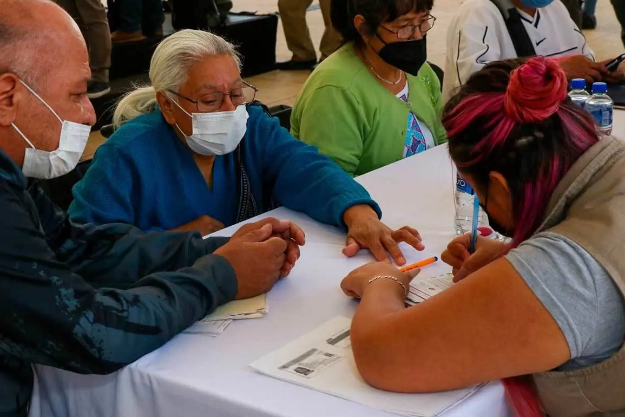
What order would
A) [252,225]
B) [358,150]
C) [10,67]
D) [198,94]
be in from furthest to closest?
[358,150]
[198,94]
[252,225]
[10,67]

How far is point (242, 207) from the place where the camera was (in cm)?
209

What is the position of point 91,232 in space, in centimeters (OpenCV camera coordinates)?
(-46, 5, 161)

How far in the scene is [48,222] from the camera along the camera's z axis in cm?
155

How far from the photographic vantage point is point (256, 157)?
2125 millimetres

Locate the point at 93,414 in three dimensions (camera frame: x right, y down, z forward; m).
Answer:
(-0.39, 0.36, 1.36)

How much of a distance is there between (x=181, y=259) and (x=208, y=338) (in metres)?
0.29

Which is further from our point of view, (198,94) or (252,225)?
(198,94)

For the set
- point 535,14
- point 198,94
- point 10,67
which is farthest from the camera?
point 535,14

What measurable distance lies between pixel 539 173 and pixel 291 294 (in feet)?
1.81

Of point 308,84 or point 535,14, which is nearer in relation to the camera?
point 308,84

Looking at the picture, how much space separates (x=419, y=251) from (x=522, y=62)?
55 centimetres

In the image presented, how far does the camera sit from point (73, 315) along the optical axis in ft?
3.89

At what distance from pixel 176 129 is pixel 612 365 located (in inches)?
50.5

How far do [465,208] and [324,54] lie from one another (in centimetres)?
478

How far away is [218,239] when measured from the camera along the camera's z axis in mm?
1636

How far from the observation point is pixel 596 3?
27.2ft

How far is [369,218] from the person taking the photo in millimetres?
1758

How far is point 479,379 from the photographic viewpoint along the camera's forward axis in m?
1.10

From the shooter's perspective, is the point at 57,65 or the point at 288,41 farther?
the point at 288,41

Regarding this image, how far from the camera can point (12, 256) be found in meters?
1.15

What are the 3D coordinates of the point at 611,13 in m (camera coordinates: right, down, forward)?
(3.35, -2.18, 8.62)

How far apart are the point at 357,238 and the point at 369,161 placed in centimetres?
81
